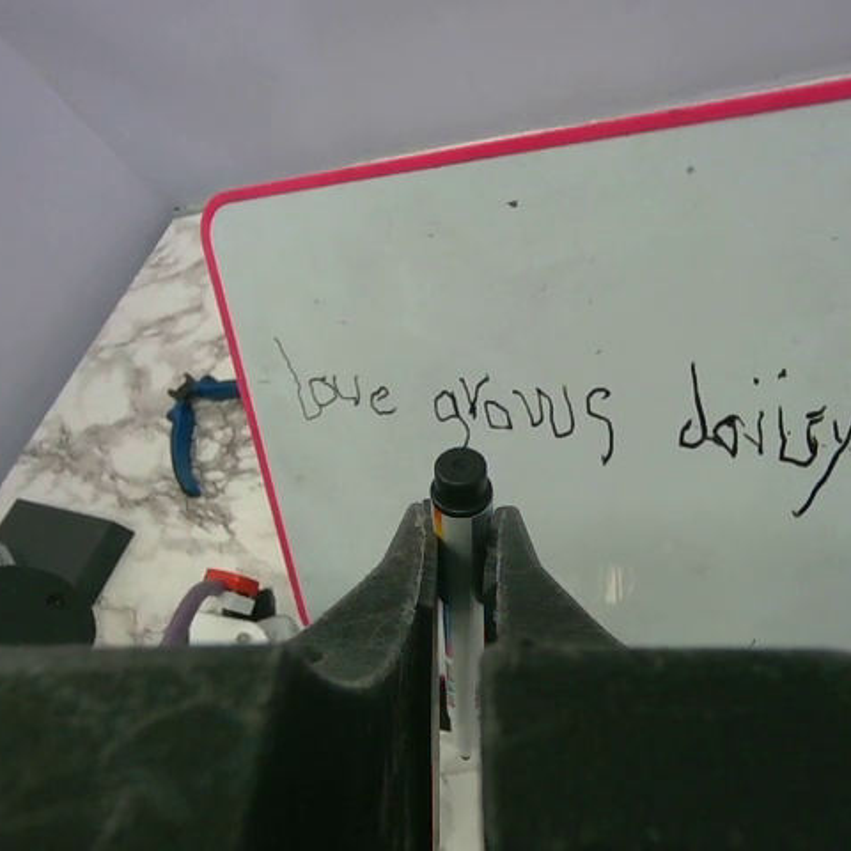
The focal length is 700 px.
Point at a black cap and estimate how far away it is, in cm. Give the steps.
Position in the image: (460, 488)
Endpoints: (461, 447), (461, 516)
Span in the image = 516 - 447 = 69 px
Actual span ≈ 1.1 cm
Depth = focal length × actual span / span in the image = 700 × 1.1 / 69 = 11.2 cm
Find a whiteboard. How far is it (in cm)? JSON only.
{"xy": [697, 320], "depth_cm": 25.9}
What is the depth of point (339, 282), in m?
0.333
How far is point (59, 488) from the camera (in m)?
0.690
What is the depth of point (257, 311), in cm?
36.5
